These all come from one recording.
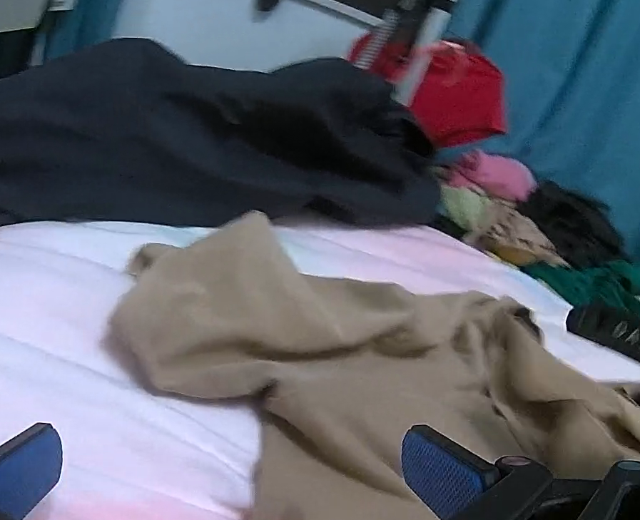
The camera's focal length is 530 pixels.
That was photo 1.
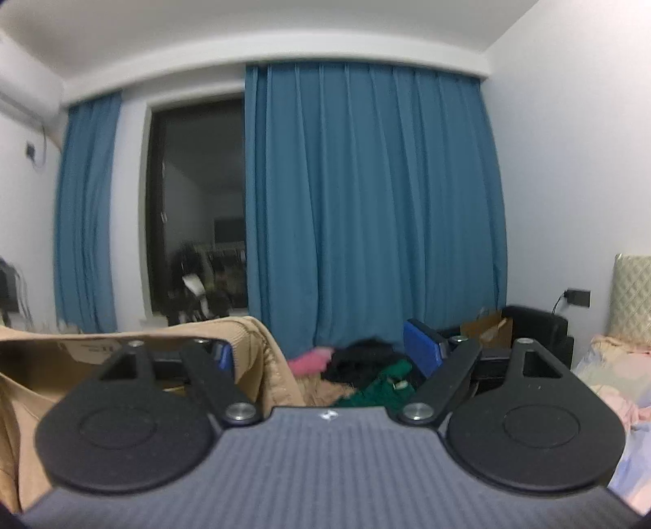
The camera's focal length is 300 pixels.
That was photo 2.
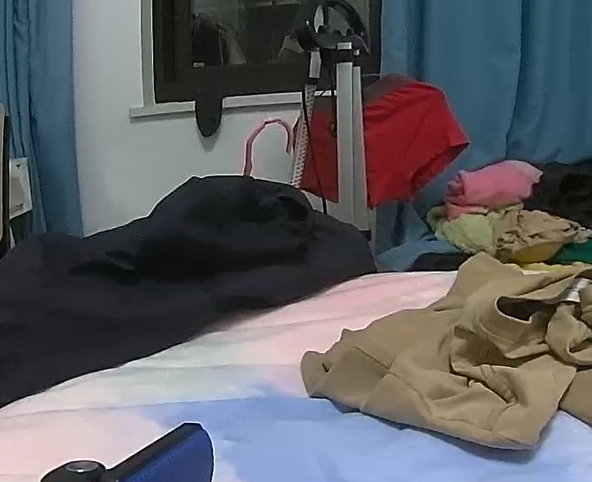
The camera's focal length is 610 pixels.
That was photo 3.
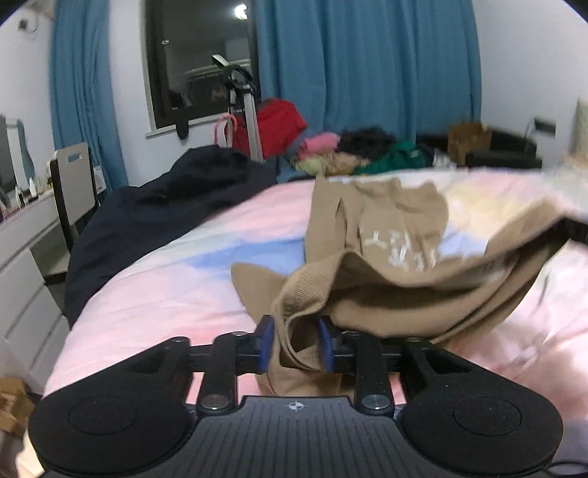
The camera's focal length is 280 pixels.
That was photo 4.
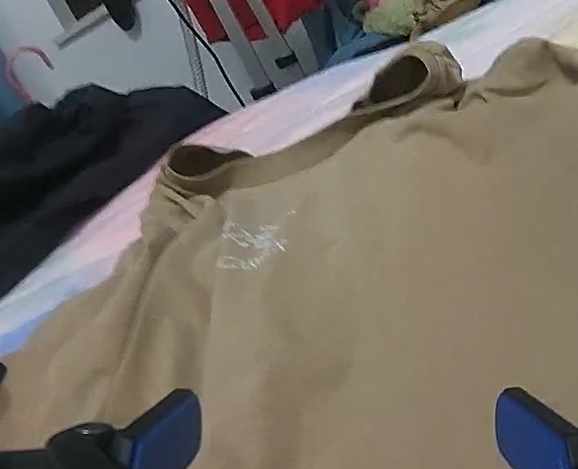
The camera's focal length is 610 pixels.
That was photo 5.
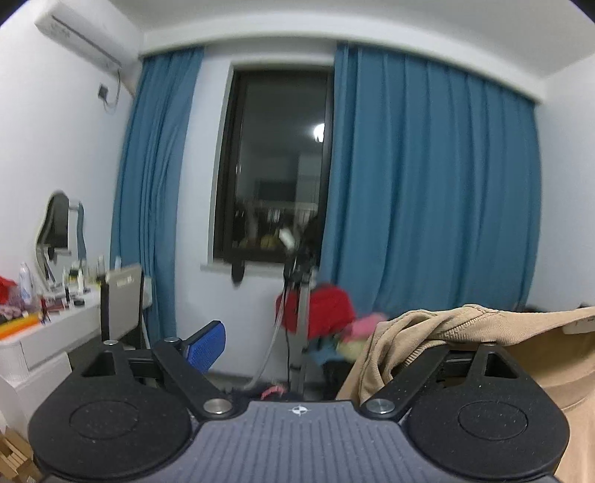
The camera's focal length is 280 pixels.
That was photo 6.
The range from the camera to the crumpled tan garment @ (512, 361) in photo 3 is 0.40 meters.
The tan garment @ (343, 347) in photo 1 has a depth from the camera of 0.33 meters.
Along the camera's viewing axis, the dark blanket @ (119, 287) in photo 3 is 0.57 meters out.
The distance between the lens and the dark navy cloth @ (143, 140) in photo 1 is 0.36 meters.
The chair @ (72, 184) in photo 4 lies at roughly 0.95 meters from the camera.
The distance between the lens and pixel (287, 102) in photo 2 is 1.66 meters.
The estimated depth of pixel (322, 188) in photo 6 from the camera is 1.75 meters.
